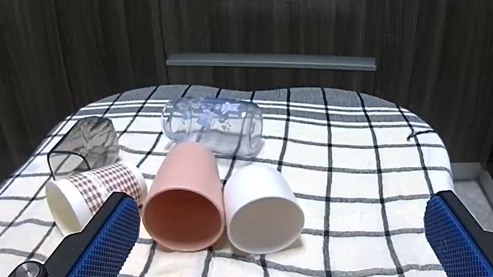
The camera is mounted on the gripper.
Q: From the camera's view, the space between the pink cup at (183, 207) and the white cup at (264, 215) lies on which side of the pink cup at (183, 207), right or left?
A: right
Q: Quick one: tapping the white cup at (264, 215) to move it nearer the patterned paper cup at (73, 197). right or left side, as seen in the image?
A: right
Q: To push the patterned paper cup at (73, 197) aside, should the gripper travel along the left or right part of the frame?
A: left
